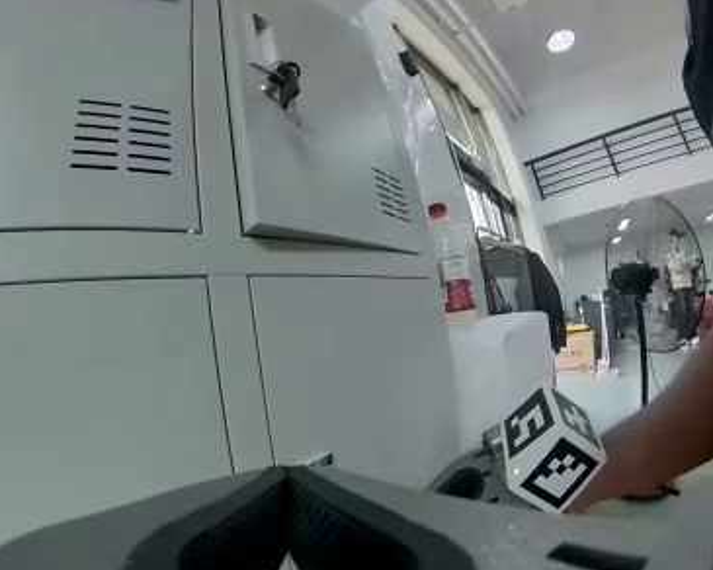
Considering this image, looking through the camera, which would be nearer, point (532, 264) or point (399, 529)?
point (399, 529)

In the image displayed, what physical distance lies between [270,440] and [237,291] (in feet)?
0.36

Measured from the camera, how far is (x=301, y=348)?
0.22 meters

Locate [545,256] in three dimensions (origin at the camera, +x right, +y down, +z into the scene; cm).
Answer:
(314.7, -51.6, 477.1)

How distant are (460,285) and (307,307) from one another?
35.4cm

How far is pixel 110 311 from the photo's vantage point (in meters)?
0.13

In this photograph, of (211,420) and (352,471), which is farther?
(352,471)

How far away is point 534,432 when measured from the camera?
0.22 m

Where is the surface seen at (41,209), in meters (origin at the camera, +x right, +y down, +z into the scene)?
(-0.172, -0.051, 0.107)

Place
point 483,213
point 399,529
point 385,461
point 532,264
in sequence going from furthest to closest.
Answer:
point 483,213 > point 532,264 > point 385,461 > point 399,529

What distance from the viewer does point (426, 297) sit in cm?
38.5

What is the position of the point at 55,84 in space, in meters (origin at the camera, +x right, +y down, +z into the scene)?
(-0.192, -0.152, 0.119)

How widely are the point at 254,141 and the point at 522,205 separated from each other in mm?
5637

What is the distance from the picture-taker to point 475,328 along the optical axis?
1.562 feet

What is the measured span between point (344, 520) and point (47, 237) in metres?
0.20

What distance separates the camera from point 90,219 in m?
0.13

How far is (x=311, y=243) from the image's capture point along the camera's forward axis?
25.5cm

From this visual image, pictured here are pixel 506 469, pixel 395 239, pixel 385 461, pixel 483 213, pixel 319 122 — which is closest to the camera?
pixel 506 469

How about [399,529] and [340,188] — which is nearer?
[399,529]

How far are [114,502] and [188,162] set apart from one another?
23.0 cm

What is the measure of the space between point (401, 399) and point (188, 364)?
0.23 metres

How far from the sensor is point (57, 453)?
0.09 meters

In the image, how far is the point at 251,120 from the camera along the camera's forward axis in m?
0.22
